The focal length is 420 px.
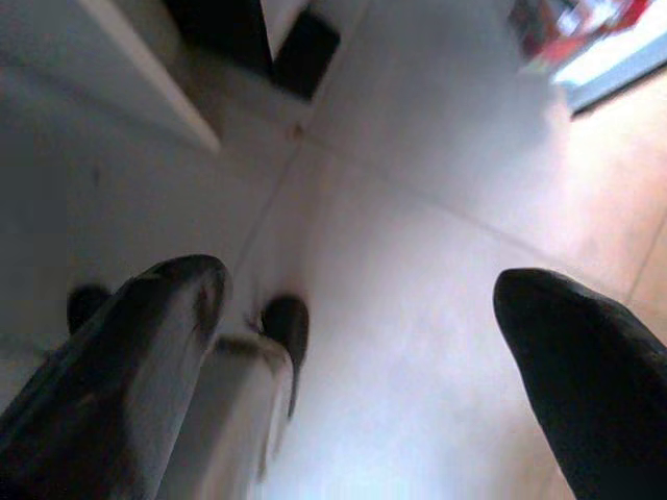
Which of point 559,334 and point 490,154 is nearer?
point 559,334

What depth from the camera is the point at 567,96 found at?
0.66m

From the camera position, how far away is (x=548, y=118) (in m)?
0.66

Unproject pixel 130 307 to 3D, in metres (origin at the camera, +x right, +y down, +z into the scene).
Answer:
(-0.033, 0.010, 0.069)

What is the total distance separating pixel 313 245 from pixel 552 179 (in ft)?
1.28

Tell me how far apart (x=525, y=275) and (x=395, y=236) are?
0.56 meters

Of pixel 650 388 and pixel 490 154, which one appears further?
pixel 490 154

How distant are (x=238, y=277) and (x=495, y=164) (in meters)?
0.44

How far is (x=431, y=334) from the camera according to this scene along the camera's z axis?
653 millimetres

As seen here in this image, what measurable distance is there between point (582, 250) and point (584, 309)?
68.4 centimetres

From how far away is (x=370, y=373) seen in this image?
2.134 feet

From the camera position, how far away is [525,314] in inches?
3.51

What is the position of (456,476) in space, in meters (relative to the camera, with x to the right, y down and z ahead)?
(0.193, 0.359, 0.656)

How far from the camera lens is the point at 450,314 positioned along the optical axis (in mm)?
655

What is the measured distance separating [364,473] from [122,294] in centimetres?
68.0

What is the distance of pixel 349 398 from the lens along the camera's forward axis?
0.65 metres

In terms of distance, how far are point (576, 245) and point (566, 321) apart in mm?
678

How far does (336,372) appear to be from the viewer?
65.3 cm

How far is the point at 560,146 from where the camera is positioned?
0.66 m

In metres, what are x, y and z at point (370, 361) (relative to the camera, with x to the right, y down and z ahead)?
(0.057, 0.179, 0.650)
